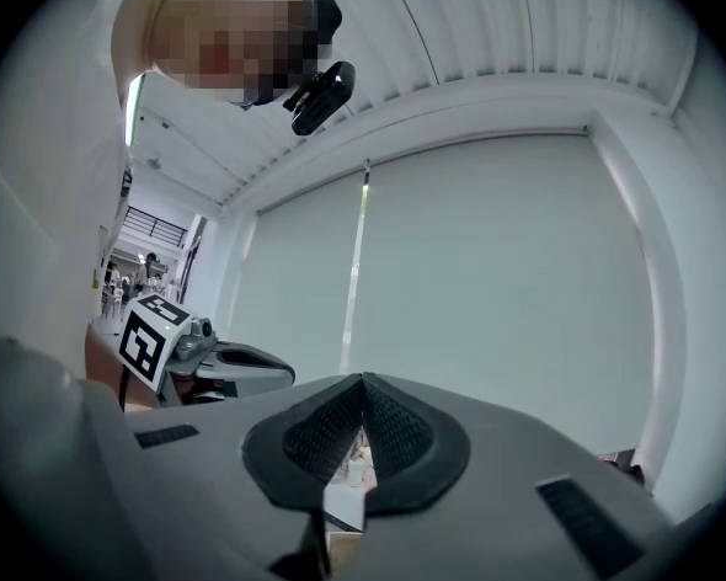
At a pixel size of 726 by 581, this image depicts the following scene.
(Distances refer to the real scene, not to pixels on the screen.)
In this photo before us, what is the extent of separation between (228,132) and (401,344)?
286.0 cm

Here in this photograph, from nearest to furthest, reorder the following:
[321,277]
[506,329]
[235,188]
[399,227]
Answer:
[506,329]
[399,227]
[321,277]
[235,188]

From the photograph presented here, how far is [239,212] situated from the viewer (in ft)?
8.284

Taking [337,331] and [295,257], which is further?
[295,257]

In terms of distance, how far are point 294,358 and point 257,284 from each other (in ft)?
3.622

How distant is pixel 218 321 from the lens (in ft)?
6.988

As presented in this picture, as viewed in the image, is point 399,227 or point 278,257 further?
point 278,257

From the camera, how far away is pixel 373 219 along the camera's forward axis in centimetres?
141.9

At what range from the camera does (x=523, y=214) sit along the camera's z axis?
2.811 feet

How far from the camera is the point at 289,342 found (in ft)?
5.145

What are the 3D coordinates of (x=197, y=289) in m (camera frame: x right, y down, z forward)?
(-3.133, 0.016, 2.833)

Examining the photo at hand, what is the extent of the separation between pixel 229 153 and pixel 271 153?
2.060 ft

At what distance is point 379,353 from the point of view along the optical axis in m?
1.154

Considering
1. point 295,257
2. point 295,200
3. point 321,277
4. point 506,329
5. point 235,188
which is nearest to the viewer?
point 506,329

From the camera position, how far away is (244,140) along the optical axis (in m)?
1.635

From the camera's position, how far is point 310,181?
1.945 metres

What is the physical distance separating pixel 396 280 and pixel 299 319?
91.5cm

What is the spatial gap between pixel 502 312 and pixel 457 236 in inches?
20.46

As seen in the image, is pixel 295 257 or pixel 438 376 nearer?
pixel 438 376

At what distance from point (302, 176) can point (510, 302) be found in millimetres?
2315

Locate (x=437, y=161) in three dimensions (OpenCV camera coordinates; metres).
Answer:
(0.598, -1.023, 1.240)

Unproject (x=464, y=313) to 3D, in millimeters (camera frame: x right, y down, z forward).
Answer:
(563, 130, 958)

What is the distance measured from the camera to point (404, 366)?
1059 mm
